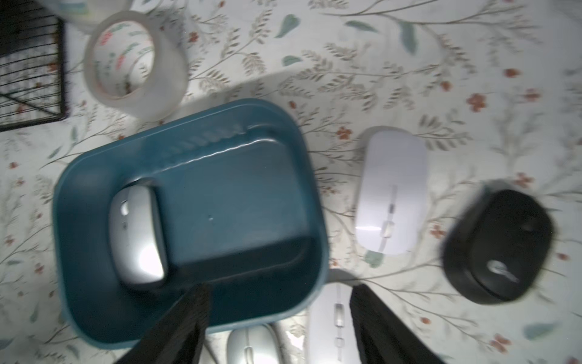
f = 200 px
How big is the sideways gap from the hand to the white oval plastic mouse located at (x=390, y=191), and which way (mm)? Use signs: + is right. +98
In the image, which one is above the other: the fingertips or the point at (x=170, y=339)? the fingertips
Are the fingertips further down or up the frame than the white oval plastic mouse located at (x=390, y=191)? down
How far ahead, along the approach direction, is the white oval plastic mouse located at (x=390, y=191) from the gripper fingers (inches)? 4.0
